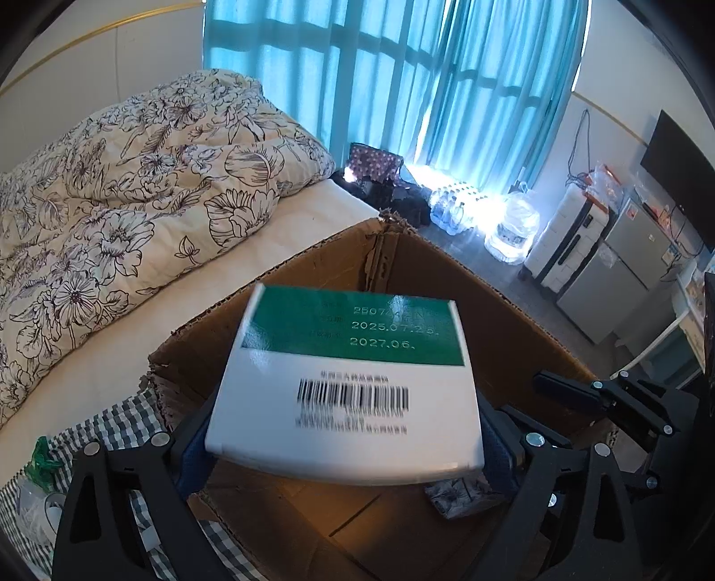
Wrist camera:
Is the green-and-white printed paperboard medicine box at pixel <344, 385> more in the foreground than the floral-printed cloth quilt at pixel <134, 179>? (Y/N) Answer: Y
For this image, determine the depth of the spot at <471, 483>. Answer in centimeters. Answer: 19.5 centimeters
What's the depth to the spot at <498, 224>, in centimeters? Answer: 134.6 centimeters
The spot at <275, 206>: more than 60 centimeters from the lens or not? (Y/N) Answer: N
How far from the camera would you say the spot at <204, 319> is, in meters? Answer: 0.149 meters
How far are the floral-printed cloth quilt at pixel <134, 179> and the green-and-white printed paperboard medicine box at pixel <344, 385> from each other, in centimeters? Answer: 48.7 centimeters
